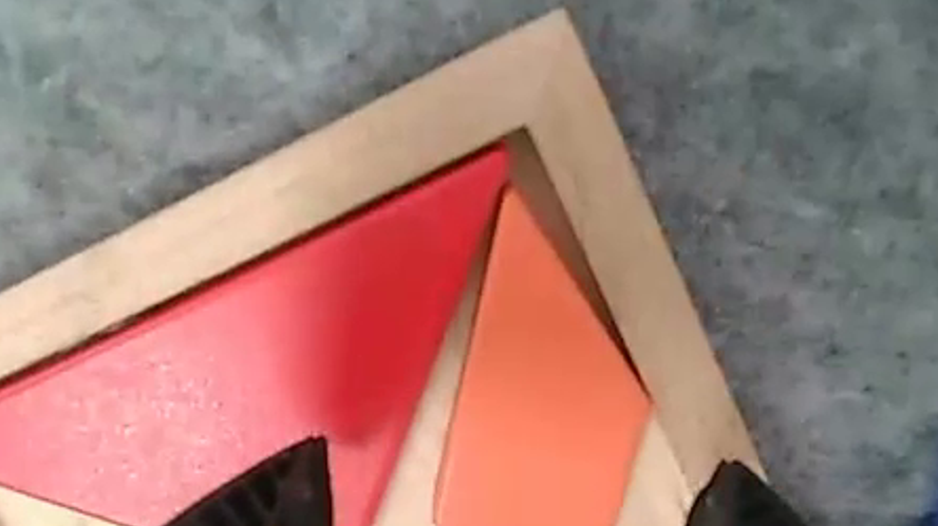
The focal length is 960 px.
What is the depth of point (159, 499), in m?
0.14
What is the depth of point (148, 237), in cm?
13.0
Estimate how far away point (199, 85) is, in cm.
13.0
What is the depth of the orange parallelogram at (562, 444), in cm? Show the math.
Actual size: about 2.7 cm
Edges: (450, 419), (633, 461)
Size in the image = sqrt((633 - 450)^2 + (461 - 419)^2) = 188 px
Depth = focal length * actual size / size in the image = 960 * 2.7 / 188 = 13.8 cm
